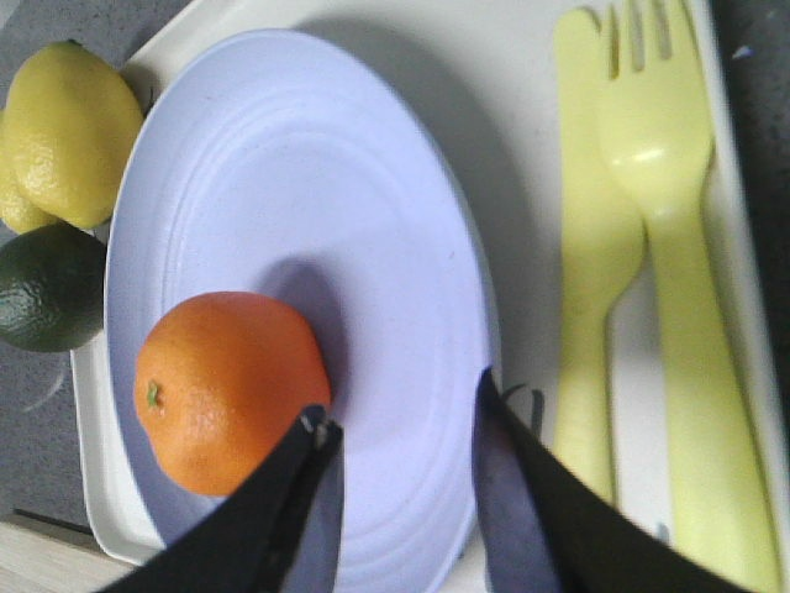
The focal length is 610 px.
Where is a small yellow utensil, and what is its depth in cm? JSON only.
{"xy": [601, 222], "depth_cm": 15.8}
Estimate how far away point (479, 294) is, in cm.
15.2
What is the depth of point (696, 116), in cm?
13.8
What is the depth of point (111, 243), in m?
0.288
